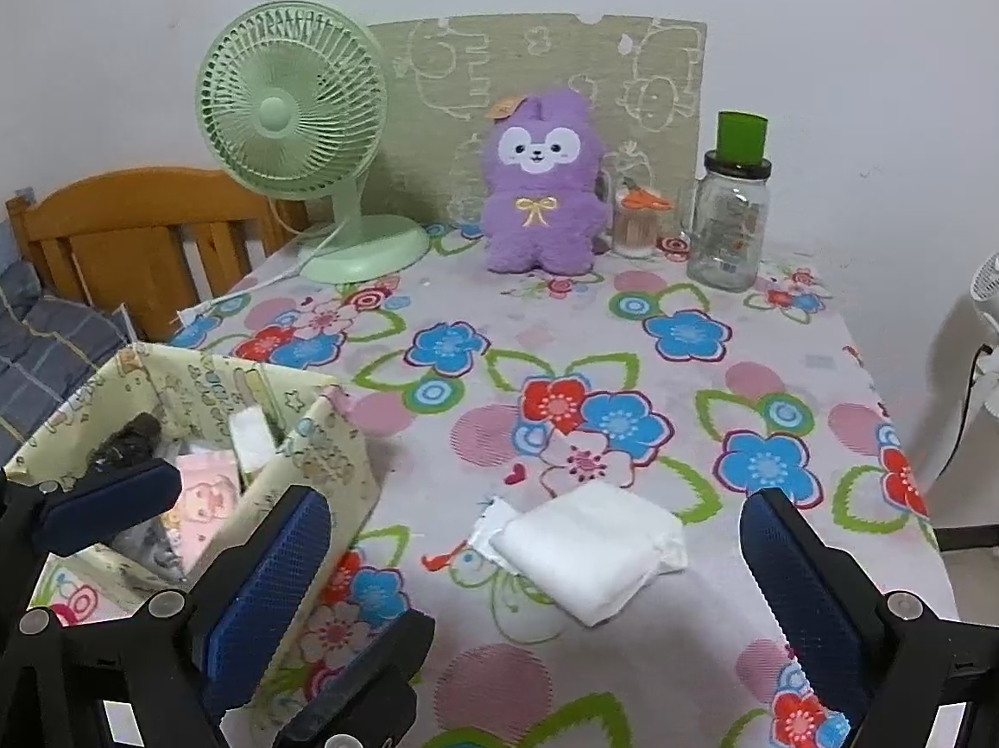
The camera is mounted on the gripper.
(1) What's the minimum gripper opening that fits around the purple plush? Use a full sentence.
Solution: Side to side, the width of the purple plush is about 12.7 cm.
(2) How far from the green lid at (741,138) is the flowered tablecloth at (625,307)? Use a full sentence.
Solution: The flowered tablecloth and the green lid sit about 20.9 cm from each other.
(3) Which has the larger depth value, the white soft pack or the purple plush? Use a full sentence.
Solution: Of the white soft pack and the purple plush, the more distant from the viewpoint is the purple plush.
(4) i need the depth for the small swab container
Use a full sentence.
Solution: The small swab container sits 59.7 cm from the camera.
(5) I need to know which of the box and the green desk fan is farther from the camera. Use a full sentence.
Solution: Between the box and the green desk fan, the one lying at greater depth is the green desk fan.
